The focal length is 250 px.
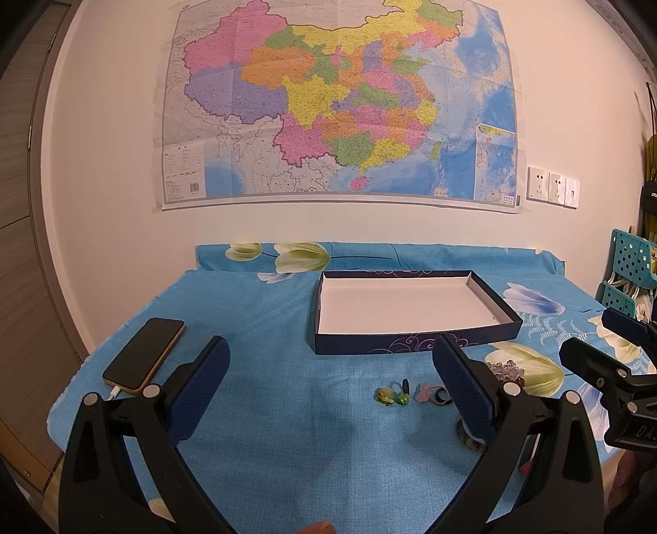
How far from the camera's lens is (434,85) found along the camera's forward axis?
1.376ft

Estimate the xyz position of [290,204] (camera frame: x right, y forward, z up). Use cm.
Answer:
(-8.6, 54.0, 13.3)

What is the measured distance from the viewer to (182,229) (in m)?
0.566

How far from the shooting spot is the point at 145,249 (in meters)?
0.591

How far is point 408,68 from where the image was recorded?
1.343 feet

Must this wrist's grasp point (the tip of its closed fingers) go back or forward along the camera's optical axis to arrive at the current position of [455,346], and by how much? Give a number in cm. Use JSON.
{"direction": "back", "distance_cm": 3.9}

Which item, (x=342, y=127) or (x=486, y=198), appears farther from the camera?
(x=486, y=198)

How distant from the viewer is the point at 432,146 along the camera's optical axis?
476mm

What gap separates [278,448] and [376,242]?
466 millimetres

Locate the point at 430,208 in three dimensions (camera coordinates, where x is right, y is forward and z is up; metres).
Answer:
(0.227, 0.528, 0.129)

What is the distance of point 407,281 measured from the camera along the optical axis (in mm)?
453

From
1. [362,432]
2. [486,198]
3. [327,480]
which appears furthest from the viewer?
[486,198]

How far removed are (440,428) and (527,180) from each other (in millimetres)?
628

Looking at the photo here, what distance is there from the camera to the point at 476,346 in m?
0.287

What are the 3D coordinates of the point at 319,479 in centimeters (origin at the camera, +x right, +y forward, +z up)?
(-0.8, 14.6, -16.9)

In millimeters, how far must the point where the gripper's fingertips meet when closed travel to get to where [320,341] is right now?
165

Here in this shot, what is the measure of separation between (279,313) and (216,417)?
7.81 inches

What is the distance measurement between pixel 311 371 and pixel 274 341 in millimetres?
73

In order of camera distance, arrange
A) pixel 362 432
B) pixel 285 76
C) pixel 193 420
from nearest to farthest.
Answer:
pixel 193 420, pixel 362 432, pixel 285 76

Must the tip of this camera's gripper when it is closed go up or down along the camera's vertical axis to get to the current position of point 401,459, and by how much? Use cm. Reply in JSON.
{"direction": "down", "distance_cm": 12.8}

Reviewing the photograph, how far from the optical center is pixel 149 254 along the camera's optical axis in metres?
0.595

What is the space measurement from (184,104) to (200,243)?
14.31 inches

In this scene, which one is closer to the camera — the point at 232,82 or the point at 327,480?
the point at 327,480

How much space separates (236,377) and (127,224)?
0.640 meters

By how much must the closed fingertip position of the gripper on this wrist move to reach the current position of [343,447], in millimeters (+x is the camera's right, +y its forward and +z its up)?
(11, 46, -122)

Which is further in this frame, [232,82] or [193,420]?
[232,82]

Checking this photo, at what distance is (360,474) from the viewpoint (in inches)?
5.89
